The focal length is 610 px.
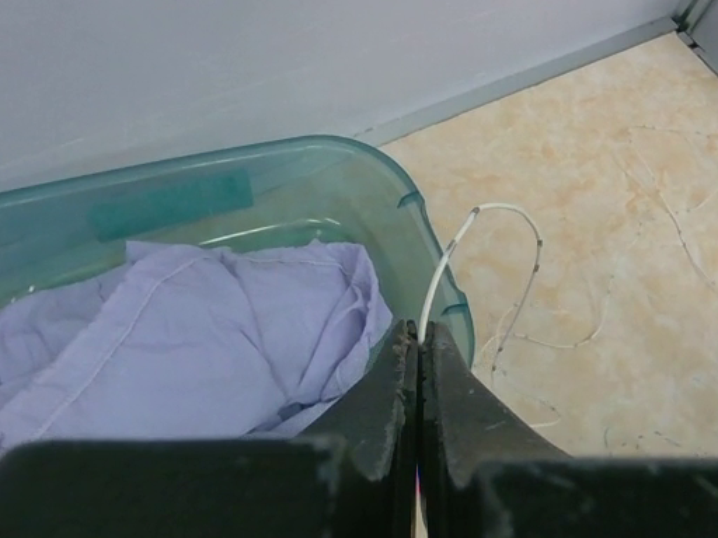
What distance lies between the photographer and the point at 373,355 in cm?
44.8

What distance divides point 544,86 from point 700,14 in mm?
289

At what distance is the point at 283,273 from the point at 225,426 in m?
0.112

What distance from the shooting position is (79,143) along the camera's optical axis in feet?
1.522

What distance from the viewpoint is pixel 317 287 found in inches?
17.80

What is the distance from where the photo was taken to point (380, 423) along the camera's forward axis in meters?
0.086

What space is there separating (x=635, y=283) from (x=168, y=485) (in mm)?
590

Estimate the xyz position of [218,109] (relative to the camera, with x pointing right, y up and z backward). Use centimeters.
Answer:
(-11.4, 13.1, -50.7)

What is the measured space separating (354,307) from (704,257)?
37.8 centimetres

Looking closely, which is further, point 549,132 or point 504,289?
point 549,132

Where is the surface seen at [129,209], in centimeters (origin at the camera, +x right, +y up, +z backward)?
(-17.6, 4.6, -48.7)

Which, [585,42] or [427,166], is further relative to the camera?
[585,42]

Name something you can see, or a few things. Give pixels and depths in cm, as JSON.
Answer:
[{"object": "single teal tub", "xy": [168, 187], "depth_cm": 48.3}]

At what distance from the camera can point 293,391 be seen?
442mm

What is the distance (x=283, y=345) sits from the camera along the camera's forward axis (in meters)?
0.427

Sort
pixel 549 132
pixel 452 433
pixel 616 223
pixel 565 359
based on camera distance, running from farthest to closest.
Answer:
pixel 549 132 > pixel 616 223 > pixel 565 359 > pixel 452 433

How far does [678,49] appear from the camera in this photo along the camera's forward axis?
71.3 centimetres

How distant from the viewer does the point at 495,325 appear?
0.526 meters
